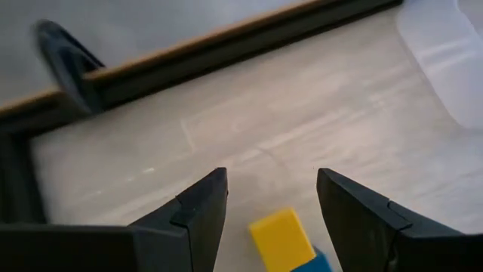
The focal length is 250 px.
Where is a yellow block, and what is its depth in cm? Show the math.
Position in the image: (281, 238)
Opposite edges: (260, 252), (304, 231)
Size in pixels = sqrt((304 - 260)^2 + (252 - 231)^2) = 49 px
Physical size: about 2.9 cm
Distance = focal length * physical size / size in pixels = 250 * 2.9 / 49 = 14.8 cm
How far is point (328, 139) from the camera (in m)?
0.189
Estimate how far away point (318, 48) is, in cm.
20.4
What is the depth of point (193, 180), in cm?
18.1
